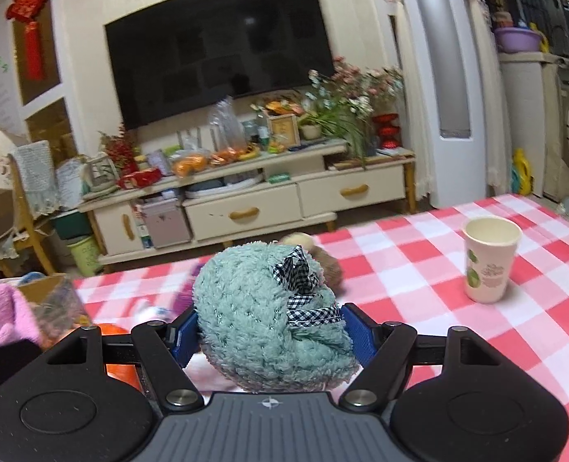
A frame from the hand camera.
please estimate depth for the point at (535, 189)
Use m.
Estimated at 1.32 meters.
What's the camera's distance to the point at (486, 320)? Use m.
Estimated at 0.26 meters.
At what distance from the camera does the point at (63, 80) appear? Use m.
I'd say 1.32 meters.
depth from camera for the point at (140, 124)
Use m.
That's 1.44 meters.
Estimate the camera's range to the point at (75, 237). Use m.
Maybe 1.48 meters.
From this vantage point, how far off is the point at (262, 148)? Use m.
It's roughly 1.42 meters from the lens.
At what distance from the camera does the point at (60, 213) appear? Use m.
It's about 1.46 meters away.
